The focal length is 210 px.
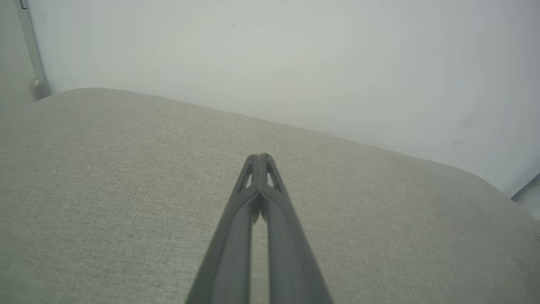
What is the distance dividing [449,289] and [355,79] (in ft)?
1.771

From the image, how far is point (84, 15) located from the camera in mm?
521

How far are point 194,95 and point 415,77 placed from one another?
2.236ft

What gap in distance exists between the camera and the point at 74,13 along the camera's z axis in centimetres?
51.8

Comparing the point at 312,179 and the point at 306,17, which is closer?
the point at 312,179

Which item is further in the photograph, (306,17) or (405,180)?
(306,17)

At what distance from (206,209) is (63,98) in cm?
36.2

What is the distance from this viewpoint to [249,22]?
1.766 feet

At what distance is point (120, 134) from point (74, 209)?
134 mm

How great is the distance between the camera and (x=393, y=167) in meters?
0.427

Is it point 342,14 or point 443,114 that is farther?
point 443,114

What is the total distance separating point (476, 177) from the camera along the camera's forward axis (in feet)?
1.777

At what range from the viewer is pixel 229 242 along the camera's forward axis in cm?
6.3

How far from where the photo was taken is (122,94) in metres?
0.421

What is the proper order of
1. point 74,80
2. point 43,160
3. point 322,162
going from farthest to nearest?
point 74,80
point 322,162
point 43,160

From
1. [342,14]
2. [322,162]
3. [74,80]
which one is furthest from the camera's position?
[74,80]

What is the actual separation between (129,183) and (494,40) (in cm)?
95.1

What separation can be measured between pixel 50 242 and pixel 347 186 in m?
0.348

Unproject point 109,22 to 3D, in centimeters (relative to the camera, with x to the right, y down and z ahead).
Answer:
(-43.2, -32.9, 53.2)

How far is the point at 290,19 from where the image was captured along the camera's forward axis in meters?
0.537

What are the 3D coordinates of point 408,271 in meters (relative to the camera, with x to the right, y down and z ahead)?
(0.158, 0.146, 0.227)

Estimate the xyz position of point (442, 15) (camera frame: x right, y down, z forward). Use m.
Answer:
(0.471, -0.351, 0.536)

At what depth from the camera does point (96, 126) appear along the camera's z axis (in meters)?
0.298
